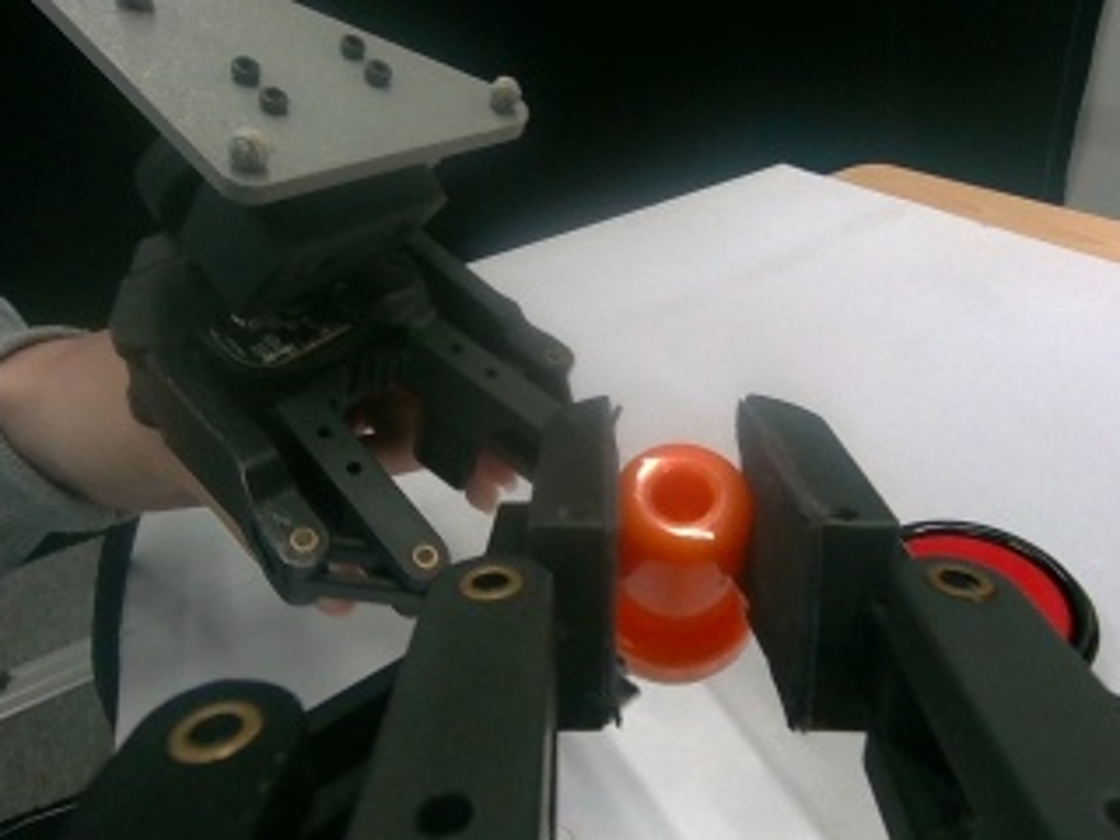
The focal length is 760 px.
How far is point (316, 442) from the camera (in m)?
0.15
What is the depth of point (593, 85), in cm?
72.0
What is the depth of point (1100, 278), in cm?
39.6
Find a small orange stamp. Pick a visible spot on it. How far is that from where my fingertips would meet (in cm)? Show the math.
Where the fingertips would meet: at (671, 463), depth ≈ 11.2 cm
Small orange stamp: at (684, 561), depth ≈ 8.4 cm
Ahead = object depth - fingertip depth = 8.4 - 11.2 = -2.8 cm
Right of the fingertips ≈ -0.1 cm
Down from the fingertips ≈ 0.9 cm
Total distance = √(ahead² + right² + down²) = √((-2.8)² + (-0.1)² + 0.9²) = 2.9 cm
